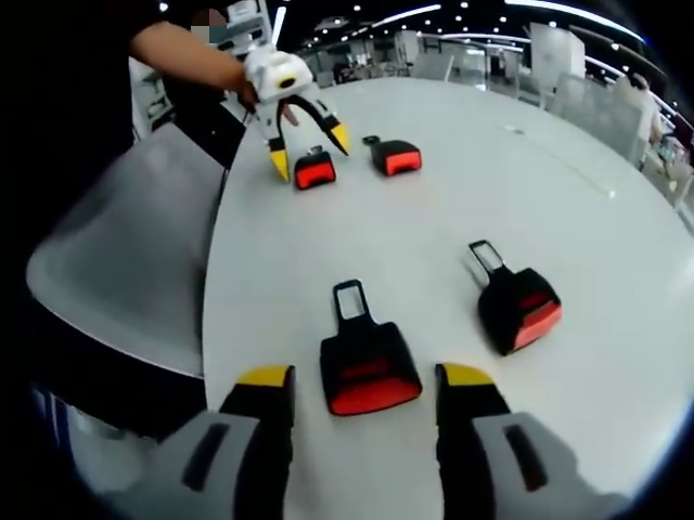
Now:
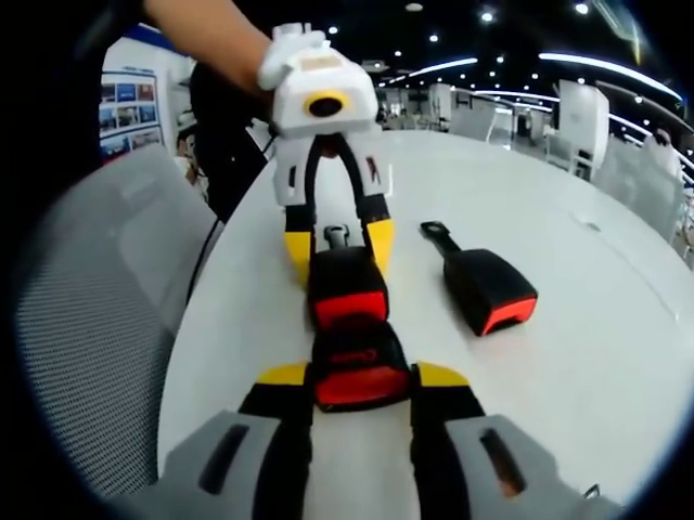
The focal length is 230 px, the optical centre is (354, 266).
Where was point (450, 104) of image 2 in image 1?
[417, 49]
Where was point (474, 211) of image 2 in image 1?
[407, 128]
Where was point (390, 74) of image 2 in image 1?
[352, 27]
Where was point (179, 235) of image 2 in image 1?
[202, 179]
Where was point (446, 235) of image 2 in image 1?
[377, 140]
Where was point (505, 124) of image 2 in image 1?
[478, 64]
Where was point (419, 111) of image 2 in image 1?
[385, 58]
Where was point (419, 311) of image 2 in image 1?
[358, 175]
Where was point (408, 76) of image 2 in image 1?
[370, 27]
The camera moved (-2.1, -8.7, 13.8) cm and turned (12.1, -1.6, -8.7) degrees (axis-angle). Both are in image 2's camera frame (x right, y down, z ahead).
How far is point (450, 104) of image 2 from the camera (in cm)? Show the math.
In image 1: (417, 49)
Lens distortion: too large to triangulate
Estimated depth: about 456.9 cm
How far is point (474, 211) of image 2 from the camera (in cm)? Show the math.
In image 1: (407, 128)
Lens distortion: too large to triangulate
Estimated depth: about 28.8 cm
